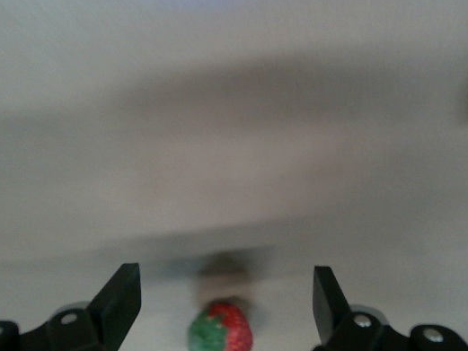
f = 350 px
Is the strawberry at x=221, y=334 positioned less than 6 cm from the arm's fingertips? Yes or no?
yes

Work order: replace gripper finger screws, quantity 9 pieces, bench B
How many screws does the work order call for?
The work order calls for 9 pieces.

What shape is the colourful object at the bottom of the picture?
It looks rounded, though its lower part is cut off by the edge of the photo.

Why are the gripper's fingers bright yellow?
They aren't yellow; they're black.

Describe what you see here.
Two black gripper fingers reach in from the bottom corners over a pale, shiny surface with blurry reflections, and a small red and green object lies between them.

